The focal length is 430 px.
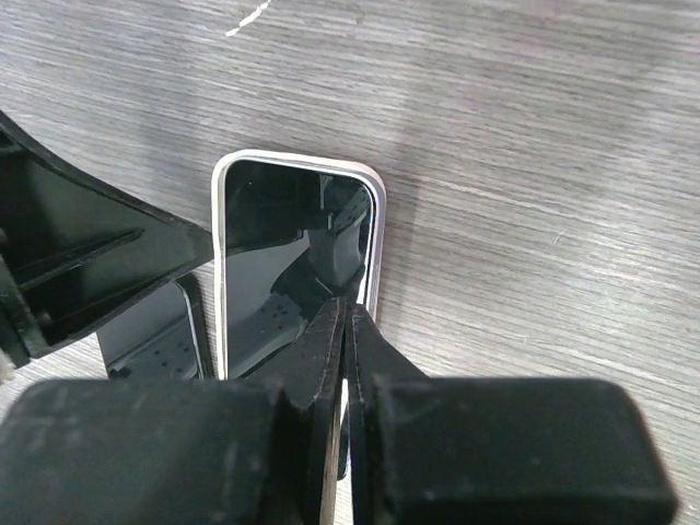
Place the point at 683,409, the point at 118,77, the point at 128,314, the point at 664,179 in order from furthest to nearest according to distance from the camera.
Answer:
the point at 128,314
the point at 118,77
the point at 683,409
the point at 664,179

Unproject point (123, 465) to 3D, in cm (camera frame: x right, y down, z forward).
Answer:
(-1.6, 1.4, 3.0)

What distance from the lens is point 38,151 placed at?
0.426 ft

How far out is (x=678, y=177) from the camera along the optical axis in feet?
0.458

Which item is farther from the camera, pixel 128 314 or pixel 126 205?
pixel 128 314

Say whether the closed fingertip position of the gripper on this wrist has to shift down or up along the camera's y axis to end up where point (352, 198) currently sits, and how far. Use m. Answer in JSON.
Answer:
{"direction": "up", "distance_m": 0.043}

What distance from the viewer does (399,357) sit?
94 mm

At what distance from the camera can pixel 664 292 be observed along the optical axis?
0.151m

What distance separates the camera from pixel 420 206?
0.557 feet

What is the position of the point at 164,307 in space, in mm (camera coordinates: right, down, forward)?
(-96, 24, 219)

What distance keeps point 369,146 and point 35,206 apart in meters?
0.117

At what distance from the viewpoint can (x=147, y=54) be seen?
0.188 metres

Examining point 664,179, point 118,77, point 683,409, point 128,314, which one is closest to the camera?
point 664,179

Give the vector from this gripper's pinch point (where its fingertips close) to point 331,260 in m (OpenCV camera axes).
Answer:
(-0.006, -0.018, 0.032)

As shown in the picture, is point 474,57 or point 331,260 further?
point 331,260

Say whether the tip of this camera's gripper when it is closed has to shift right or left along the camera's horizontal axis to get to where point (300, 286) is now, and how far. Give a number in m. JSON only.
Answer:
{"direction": "left", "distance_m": 0.020}

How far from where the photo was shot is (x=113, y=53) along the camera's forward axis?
7.60 inches

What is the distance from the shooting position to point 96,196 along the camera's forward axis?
0.493 feet

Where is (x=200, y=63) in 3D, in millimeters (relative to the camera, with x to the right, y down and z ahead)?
(-64, -84, 181)

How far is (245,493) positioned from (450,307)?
149 mm

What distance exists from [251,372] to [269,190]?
0.110m

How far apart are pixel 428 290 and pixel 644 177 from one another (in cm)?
8.6

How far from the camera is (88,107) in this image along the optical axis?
0.677 ft

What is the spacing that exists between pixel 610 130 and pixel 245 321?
16.7 cm

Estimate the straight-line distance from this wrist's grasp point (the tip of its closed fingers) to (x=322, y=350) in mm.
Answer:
52

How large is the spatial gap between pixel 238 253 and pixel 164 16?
0.344 ft

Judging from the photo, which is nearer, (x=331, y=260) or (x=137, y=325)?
(x=331, y=260)
